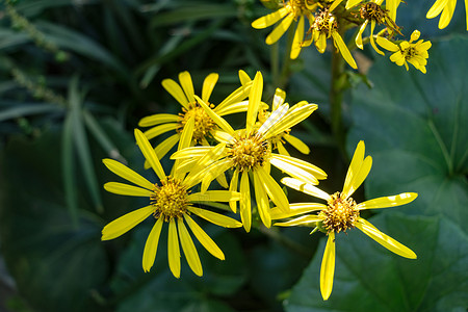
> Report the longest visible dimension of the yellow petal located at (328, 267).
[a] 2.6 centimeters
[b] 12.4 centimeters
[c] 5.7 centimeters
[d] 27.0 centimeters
a
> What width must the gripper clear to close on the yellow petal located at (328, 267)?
0.5 centimeters
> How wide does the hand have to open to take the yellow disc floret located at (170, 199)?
1.5 centimeters
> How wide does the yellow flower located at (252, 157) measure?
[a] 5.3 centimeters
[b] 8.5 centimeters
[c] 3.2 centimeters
a
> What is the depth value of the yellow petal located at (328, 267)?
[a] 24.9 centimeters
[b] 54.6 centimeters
a
